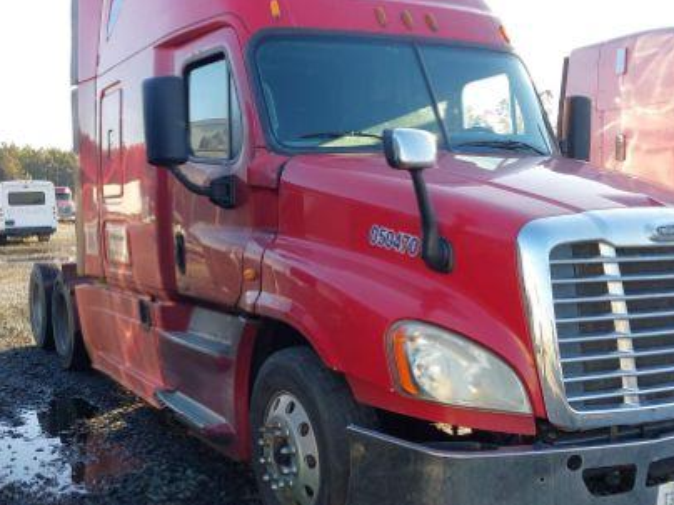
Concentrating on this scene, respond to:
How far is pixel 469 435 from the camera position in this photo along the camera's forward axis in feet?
12.8

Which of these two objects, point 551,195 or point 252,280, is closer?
point 551,195

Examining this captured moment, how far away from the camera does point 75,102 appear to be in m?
7.55

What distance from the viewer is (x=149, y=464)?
210 inches

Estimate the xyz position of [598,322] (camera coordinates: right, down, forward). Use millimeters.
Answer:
(1025, 276, 3402)

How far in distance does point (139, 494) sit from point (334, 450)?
5.57 feet

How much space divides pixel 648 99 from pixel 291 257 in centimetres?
530

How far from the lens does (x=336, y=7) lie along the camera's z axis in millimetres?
4861

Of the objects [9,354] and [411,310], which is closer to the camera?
[411,310]

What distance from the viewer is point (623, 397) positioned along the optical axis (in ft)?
11.2

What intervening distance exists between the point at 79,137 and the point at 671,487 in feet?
18.8

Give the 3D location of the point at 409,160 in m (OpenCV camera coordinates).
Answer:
(0.29, -0.37, 3.46)

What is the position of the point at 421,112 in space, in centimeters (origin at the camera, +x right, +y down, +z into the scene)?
(46, -76, 468)

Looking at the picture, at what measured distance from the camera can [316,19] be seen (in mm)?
4764

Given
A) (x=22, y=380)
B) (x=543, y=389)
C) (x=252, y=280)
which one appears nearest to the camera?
(x=543, y=389)

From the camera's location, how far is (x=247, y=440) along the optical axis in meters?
4.44

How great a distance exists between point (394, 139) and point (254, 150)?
1.20 m

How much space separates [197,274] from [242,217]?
0.70 metres

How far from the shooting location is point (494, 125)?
4.92 metres

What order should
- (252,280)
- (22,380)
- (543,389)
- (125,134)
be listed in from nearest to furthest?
(543,389), (252,280), (125,134), (22,380)

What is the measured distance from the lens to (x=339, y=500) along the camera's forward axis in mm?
3645

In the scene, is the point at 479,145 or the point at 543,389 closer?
the point at 543,389

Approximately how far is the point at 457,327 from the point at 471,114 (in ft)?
6.26
